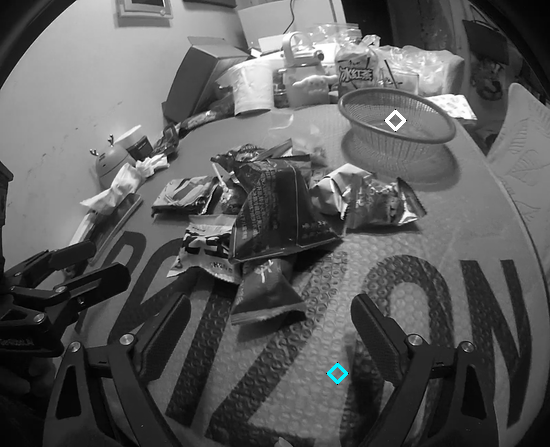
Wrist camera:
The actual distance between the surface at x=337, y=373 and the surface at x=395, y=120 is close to 38.1 cm.
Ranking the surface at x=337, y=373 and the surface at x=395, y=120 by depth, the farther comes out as the surface at x=395, y=120.
